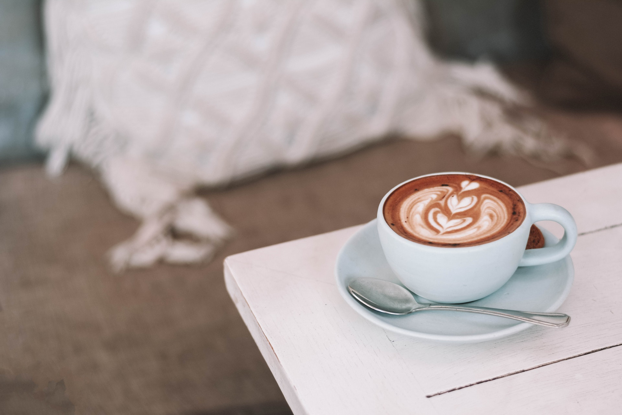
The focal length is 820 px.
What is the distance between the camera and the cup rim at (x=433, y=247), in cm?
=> 50.2 cm
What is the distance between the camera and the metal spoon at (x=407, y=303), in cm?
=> 52.9 cm
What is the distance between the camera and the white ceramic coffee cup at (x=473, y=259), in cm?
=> 49.8 cm
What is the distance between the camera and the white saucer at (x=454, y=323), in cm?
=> 51.6 cm
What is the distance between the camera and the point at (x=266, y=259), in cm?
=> 61.4 cm
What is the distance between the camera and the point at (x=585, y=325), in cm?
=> 52.6 cm
